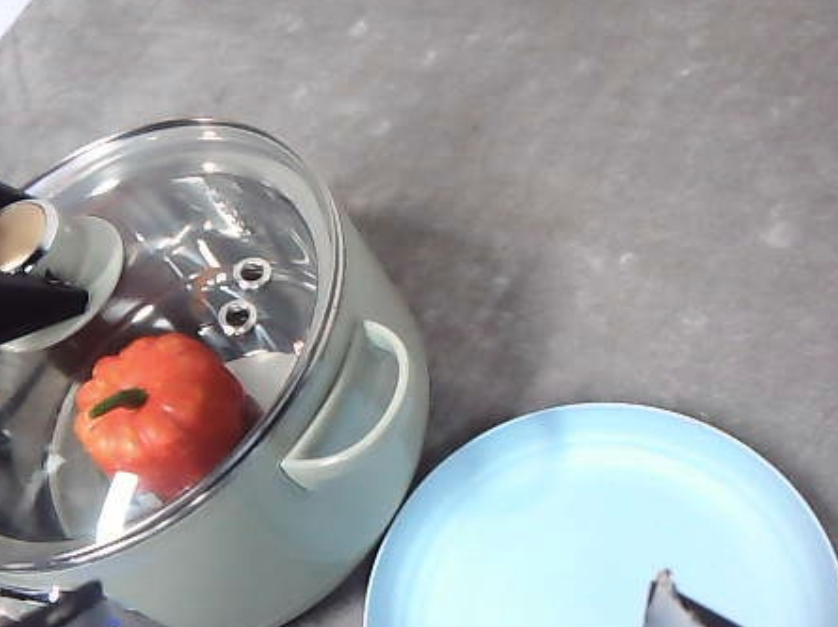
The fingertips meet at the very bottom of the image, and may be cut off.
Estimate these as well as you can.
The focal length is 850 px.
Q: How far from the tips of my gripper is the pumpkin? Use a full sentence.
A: The gap between the jaw tips and the pumpkin is about 28.3 centimeters.
